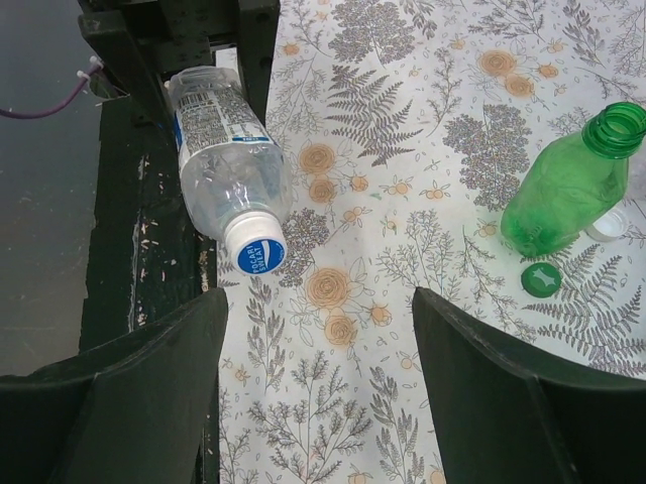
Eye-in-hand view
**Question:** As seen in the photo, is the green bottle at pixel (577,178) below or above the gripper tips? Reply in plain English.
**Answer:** In the photo, the green bottle at pixel (577,178) is above the gripper tips.

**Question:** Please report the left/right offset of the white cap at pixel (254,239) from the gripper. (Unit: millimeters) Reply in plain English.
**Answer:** Centering the tool tip on the white cap at pixel (254,239) calls for a sideways translation of 32 millimeters left.

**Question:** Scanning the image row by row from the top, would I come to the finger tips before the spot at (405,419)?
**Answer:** Yes.

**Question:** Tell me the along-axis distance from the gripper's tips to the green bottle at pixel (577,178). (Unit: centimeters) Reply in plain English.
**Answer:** The approach-axis offset between the TCP and the green bottle at pixel (577,178) is 11.9 centimeters.

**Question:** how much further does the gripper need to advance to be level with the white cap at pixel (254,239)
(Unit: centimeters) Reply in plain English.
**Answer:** The forward distance from the fingertips along the tool axis to the white cap at pixel (254,239) is 4.6 centimeters.

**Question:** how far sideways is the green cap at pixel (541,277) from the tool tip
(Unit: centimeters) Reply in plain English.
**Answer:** With respect to the gripper tips, the lateral displacement of the green cap at pixel (541,277) is 19.0 centimeters right.

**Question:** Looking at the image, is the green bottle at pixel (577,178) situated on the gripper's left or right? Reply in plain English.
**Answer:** Measured against the claw, the green bottle at pixel (577,178) lies right.

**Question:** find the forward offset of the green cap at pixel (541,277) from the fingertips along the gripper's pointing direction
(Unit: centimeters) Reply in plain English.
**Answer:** Moving straight along its axis, the tool tip reaches the level of the green cap at pixel (541,277) after 11.8 centimeters.

